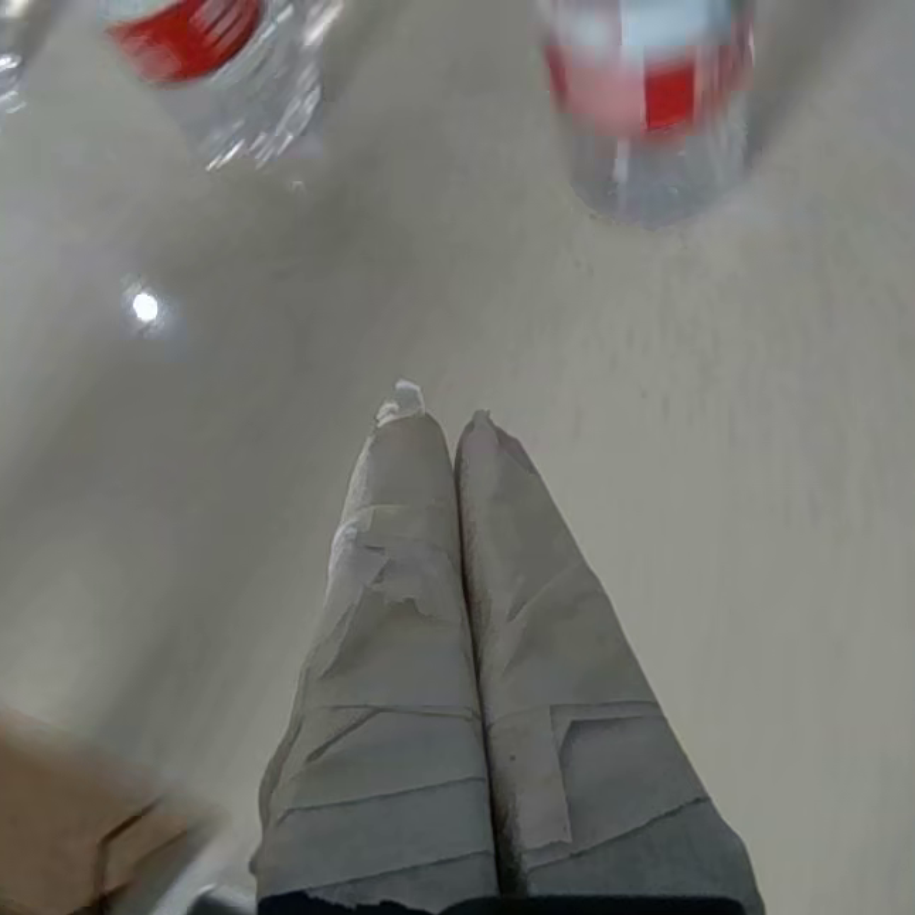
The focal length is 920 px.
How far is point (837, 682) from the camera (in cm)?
27.7
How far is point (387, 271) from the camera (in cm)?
37.1
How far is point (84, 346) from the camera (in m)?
0.413
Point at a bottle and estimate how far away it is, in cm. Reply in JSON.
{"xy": [648, 58], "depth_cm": 25.1}
